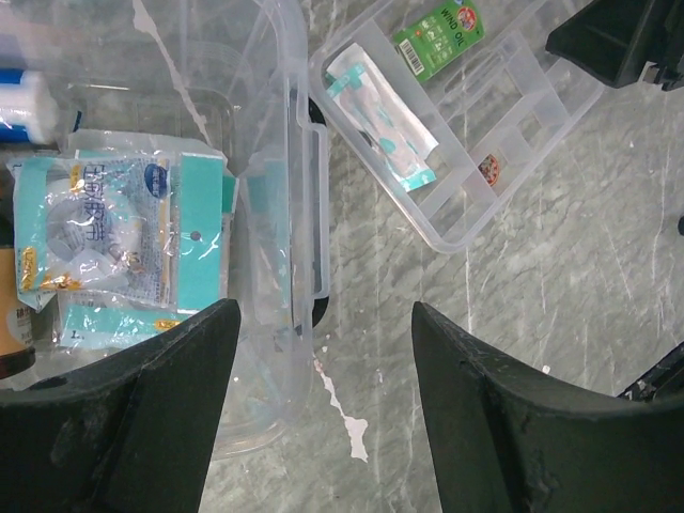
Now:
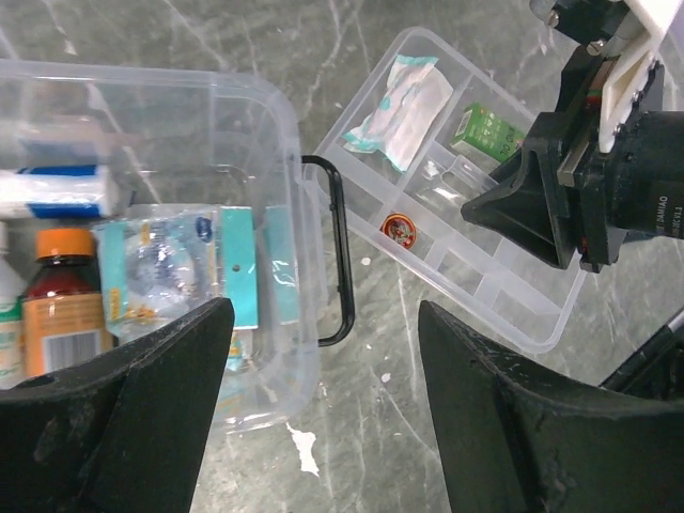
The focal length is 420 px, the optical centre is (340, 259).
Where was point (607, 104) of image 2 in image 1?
out of view
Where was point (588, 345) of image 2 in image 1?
[635, 339]
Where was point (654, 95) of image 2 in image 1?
out of view
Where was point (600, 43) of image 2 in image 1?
out of view
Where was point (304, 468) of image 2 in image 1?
[353, 454]
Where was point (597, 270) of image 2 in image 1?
moved
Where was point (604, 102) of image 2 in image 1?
out of view
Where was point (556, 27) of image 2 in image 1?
moved
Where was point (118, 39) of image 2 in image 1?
out of view
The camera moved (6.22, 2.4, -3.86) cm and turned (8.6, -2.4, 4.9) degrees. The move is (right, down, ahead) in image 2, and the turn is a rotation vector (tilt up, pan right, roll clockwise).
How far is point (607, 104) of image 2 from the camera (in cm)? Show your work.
Same point in image 1: out of view, so can't triangulate
Depth by eye ≈ 16.6 cm
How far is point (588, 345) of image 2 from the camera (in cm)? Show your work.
Same point in image 1: (635, 339)
Lens distortion: small
Without the rotation = (635, 339) rotated by (-8.6, 2.4, -4.9) degrees = (683, 382)
Parallax in x = 683 − 588 = 95 px
Pixels from centre = 683 − 340 = 343 px
Depth = (focal length × move right − pixels from centre × move ahead) / parallax = (420 × 6.22 − 343 × (-3.86)) / 95 = (2612.4 − (-1323.98)) / 95 = 3936.38 / 95 = 41.4 cm
